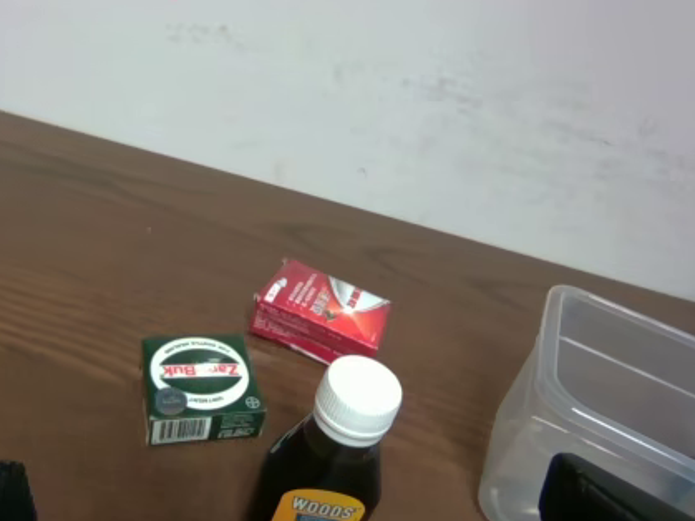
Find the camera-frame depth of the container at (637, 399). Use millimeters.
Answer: about 310 millimeters
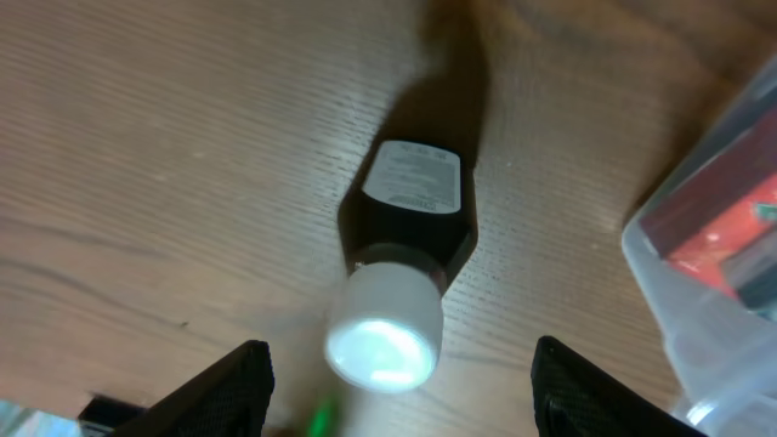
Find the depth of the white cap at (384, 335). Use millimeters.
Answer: about 93 millimeters
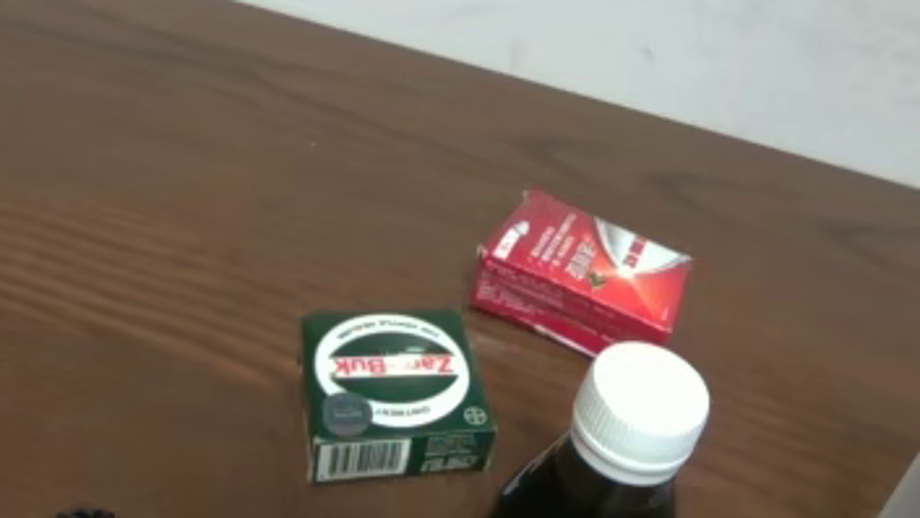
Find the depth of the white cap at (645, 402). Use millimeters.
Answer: about 195 millimeters
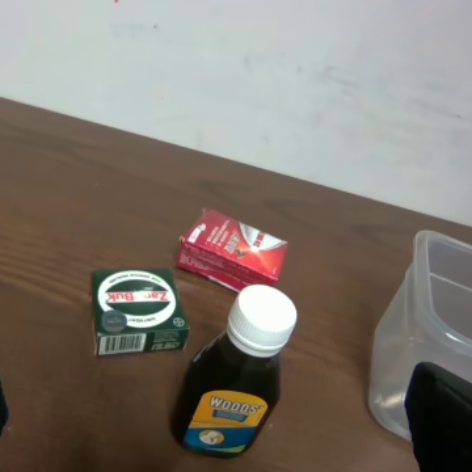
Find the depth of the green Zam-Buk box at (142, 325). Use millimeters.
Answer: about 287 millimeters
